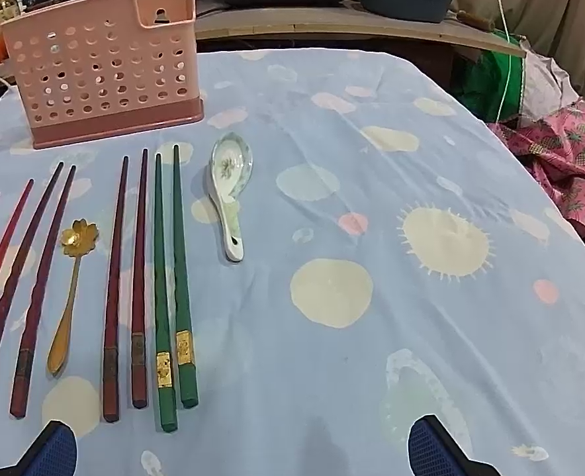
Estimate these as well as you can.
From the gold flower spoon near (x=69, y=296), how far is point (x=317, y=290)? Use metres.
About 0.147 m, straight-line.
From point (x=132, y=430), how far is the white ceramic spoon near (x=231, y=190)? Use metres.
About 0.182 m, straight-line.
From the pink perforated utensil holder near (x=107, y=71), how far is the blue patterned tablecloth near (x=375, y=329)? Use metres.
About 0.324 m, straight-line.
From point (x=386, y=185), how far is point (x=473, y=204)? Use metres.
About 0.071 m, straight-line.
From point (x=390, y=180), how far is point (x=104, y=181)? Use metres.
About 0.226 m, straight-line.
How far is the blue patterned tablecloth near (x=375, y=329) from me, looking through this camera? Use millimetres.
207 mm.
